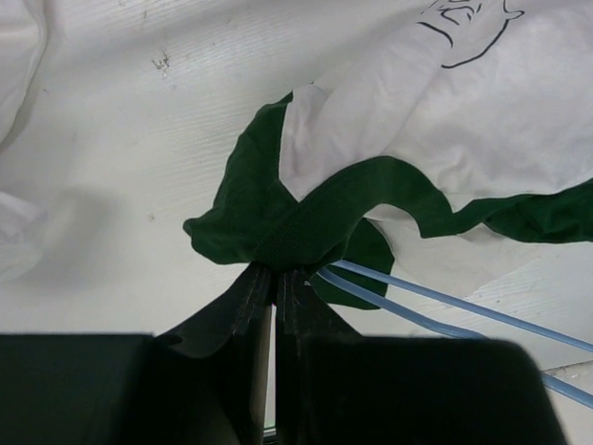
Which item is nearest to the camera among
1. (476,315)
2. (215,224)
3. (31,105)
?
(215,224)

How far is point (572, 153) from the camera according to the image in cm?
23.4

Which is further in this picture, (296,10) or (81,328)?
(81,328)

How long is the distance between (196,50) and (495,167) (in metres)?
0.240

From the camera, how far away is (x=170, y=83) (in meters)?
0.309

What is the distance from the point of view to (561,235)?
1.044 feet

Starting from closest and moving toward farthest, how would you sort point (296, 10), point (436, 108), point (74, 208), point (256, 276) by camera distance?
point (256, 276) < point (436, 108) < point (296, 10) < point (74, 208)

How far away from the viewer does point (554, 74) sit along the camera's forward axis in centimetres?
23.1

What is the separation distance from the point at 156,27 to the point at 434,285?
0.342m

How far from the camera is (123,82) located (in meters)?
0.308

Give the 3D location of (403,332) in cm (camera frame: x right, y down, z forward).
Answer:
(11.5, 11.9, 40.1)

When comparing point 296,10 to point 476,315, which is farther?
point 476,315

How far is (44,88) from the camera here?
0.308m

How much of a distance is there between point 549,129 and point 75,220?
0.390 metres

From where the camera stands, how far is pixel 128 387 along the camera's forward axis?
0.122 feet

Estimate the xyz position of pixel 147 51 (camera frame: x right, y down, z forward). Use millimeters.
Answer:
(-121, -139, 300)

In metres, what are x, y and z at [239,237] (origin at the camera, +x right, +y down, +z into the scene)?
(-0.025, 0.006, 0.161)

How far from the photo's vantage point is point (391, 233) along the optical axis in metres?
0.354

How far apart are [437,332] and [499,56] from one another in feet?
0.893

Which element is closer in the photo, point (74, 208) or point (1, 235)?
point (1, 235)

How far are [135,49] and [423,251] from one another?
1.017 feet

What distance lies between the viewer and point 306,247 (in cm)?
15.4

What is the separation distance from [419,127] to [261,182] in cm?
11.6
